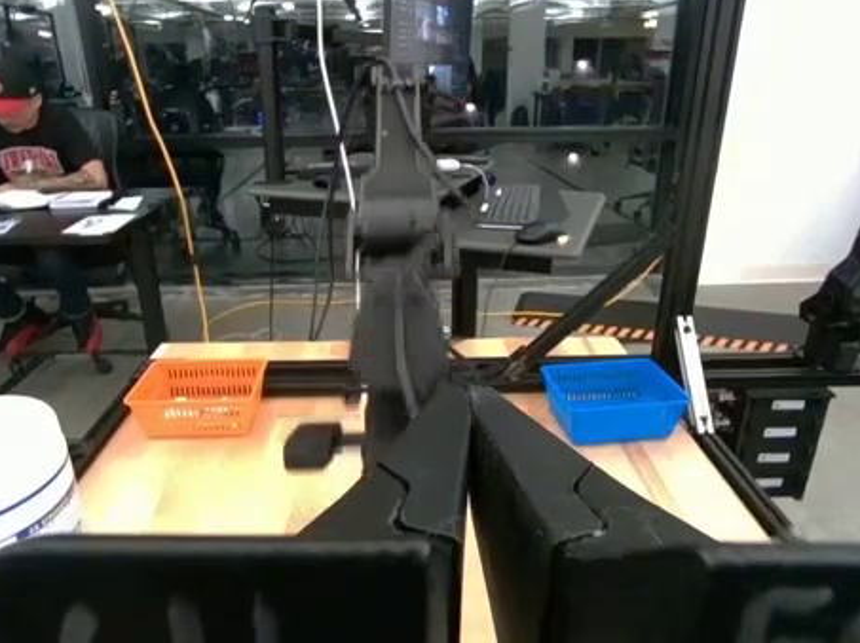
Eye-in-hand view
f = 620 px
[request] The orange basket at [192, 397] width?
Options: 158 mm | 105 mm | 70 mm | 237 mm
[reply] 158 mm
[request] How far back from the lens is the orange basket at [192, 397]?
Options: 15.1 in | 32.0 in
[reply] 32.0 in
